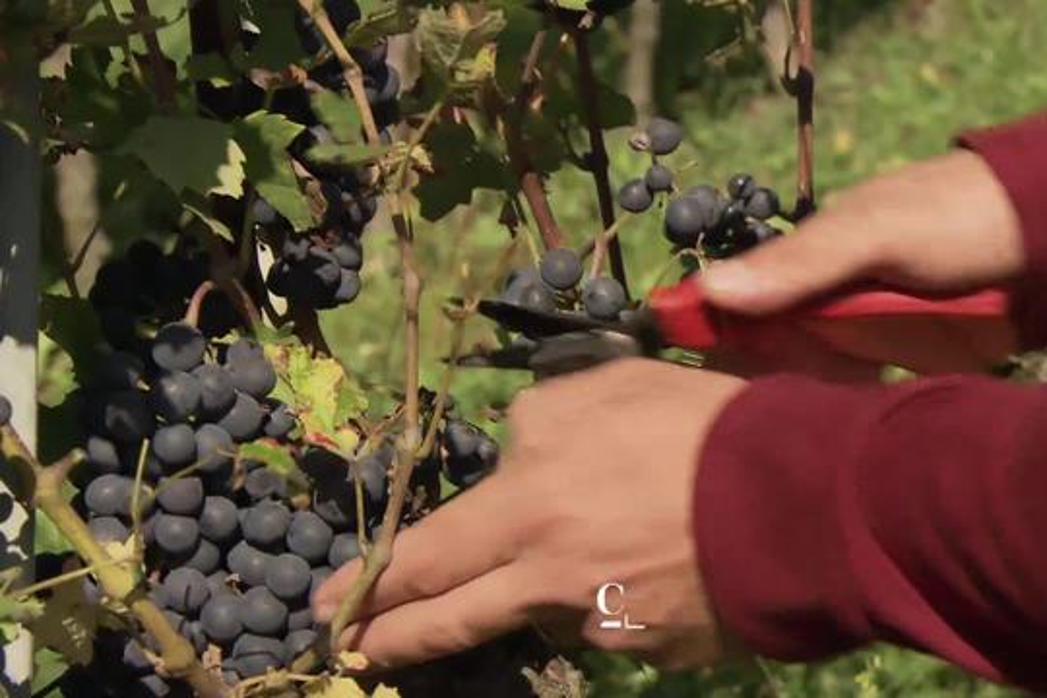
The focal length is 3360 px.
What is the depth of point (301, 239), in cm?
130.9
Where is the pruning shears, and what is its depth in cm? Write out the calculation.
Pixel: (745, 334)
Edges: (458, 361), (1009, 326)
Size in pixels = sqrt((1009 - 458)^2 + (361 - 326)^2) = 552 px
Real size: about 19.9 cm
Distance = focal length * real size / size in pixels = 3360 * 19.9 / 552 = 121.1 cm
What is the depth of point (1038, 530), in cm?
104.0
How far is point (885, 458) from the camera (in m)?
1.065
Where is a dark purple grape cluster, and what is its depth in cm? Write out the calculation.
Pixel: (229, 499)
Edges: (86, 460), (412, 522)
Size in pixels = sqrt((412 - 86)^2 + (522 - 460)^2) = 332 px
Real size: about 12.2 cm
Distance = focal length * real size / size in pixels = 3360 * 12.2 / 332 = 123.5 cm
